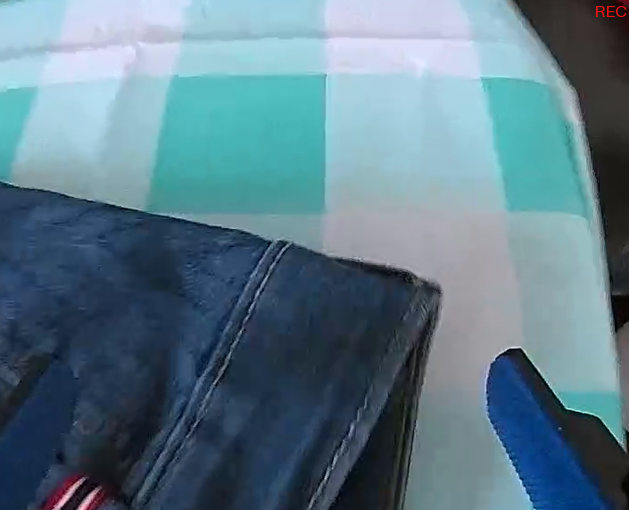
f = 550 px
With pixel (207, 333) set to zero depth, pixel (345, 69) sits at 2.0 inches.
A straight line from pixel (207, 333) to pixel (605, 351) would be 4.5 inches long.
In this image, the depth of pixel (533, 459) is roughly 3.5 inches.
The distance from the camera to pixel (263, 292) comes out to 5.7 inches.
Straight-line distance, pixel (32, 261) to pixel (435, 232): 4.8 inches.
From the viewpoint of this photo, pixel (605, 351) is 5.8 inches away.
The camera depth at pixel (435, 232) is 6.5 inches.
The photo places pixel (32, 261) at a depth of 6.0 inches.
